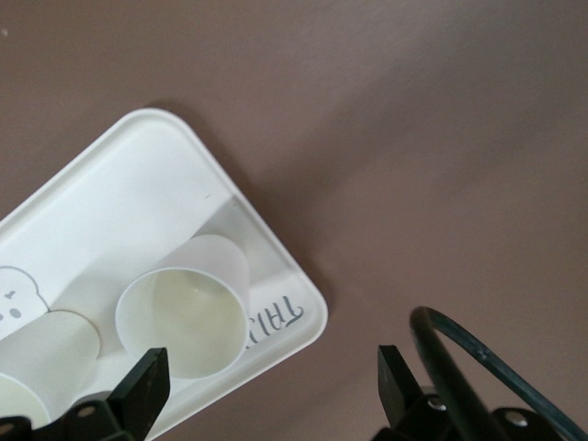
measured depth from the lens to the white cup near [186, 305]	288 mm
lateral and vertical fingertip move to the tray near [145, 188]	left 99 mm, up 72 mm
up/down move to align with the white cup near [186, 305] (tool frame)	down 22 mm
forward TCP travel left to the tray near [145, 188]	108 mm
